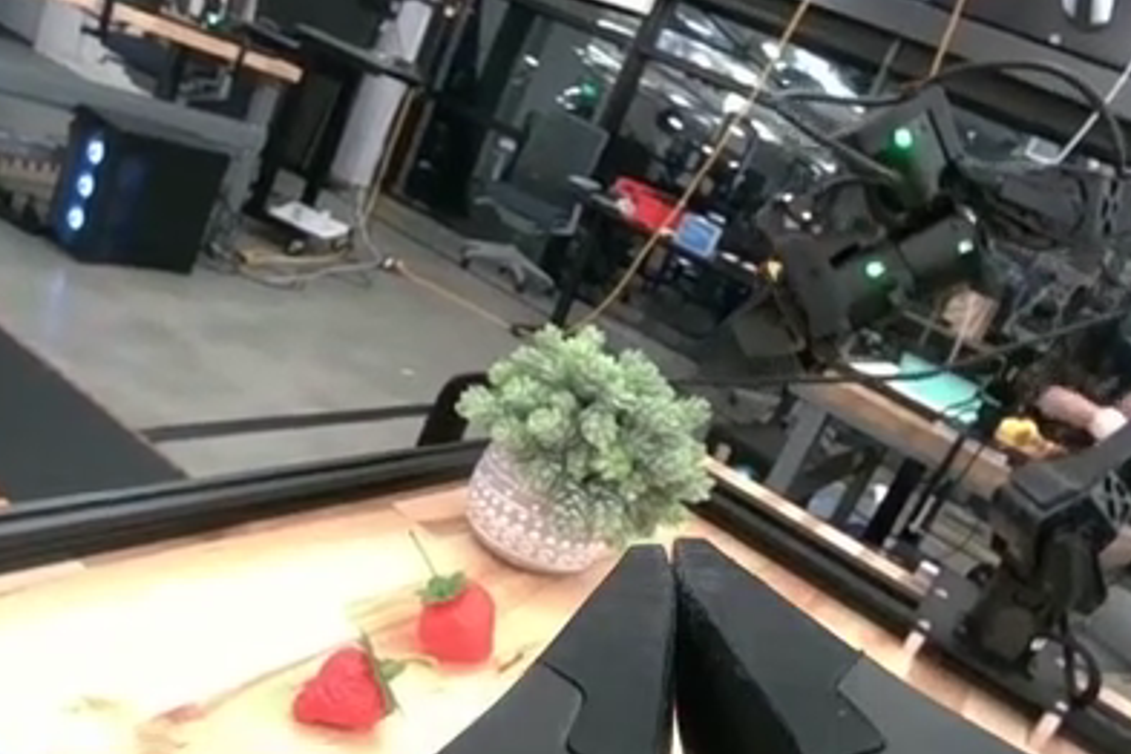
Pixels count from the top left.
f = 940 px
Tell me the width of the red toy fruit at column 459, row 602 in the real world. Use a full sentence.

The red toy fruit at column 459, row 602 has a width of 3.5 cm.

what depth is the red toy fruit at column 459, row 602 at
Use a full sentence.

The distance between the camera and the red toy fruit at column 459, row 602 comes out to 44.2 cm.

